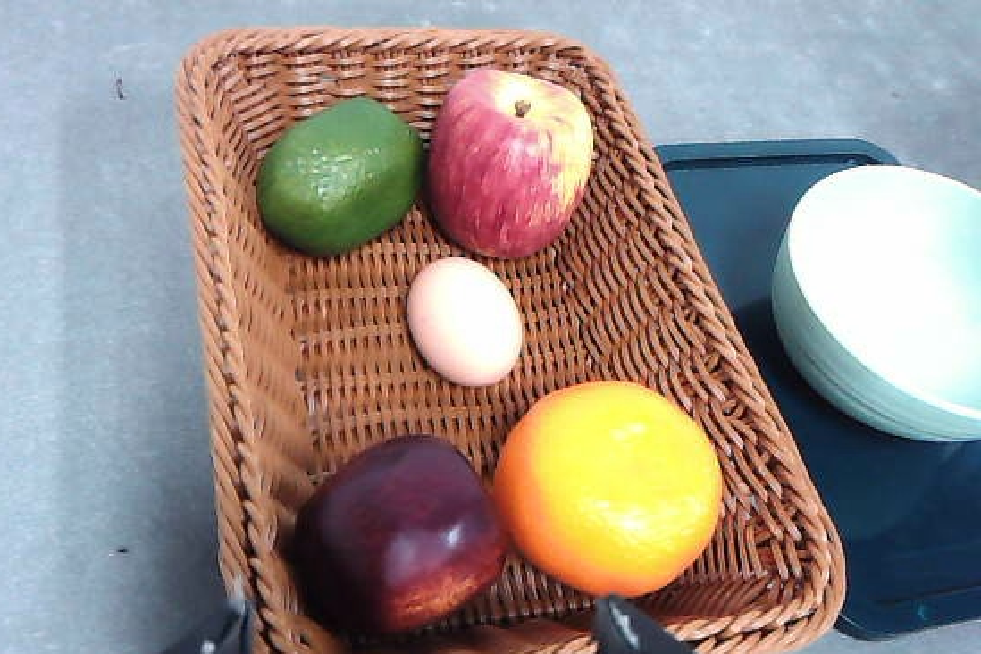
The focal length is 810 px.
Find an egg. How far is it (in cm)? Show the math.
Location: (467, 329)
Endpoints: (434, 262), (494, 382)
Span in the image = √((494 - 434)² + (382 - 262)²) = 134 px
Actual span ≈ 5.5 cm
Depth = focal length × actual span / span in the image = 810 × 5.5 / 134 = 33.2 cm
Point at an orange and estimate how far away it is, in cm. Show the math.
Location: (610, 481)
Endpoints: (509, 436), (710, 537)
Span in the image = √((710 - 509)² + (537 - 436)²) = 225 px
Actual span ≈ 7.4 cm
Depth = focal length × actual span / span in the image = 810 × 7.4 / 225 = 26.6 cm
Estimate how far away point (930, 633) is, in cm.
33.4
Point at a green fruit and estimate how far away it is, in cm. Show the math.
Location: (340, 177)
Endpoints: (261, 217), (418, 138)
Span in the image = √((418 - 261)² + (217 - 138)²) = 176 px
Actual span ≈ 7.6 cm
Depth = focal length × actual span / span in the image = 810 × 7.6 / 176 = 35.0 cm
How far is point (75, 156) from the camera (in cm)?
39.2
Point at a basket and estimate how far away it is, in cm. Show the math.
Location: (315, 370)
Endpoints: (210, 403), (721, 297)
Span in the image = √((721 - 210)² + (403 - 297)²) = 522 px
Actual span ≈ 19.7 cm
Depth = focal length × actual span / span in the image = 810 × 19.7 / 522 = 30.6 cm
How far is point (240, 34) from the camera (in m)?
0.355
